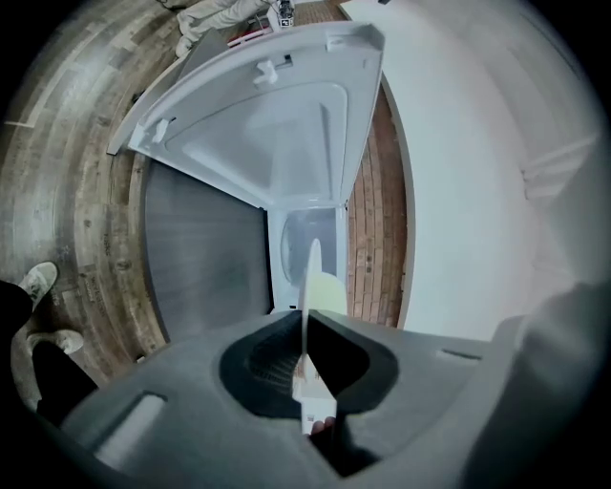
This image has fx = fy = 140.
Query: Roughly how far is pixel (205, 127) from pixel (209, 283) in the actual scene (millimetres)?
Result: 240 millimetres
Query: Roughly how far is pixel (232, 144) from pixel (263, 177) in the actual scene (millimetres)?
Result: 95 millimetres
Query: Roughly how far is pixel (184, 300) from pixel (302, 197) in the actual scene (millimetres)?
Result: 316 millimetres
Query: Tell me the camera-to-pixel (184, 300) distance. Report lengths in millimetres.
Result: 176 millimetres
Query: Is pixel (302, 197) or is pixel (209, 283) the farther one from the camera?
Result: pixel (302, 197)
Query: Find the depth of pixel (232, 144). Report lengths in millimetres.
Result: 131 millimetres
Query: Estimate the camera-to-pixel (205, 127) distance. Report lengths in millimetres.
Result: 96 millimetres
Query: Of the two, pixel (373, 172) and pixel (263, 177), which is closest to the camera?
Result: pixel (263, 177)
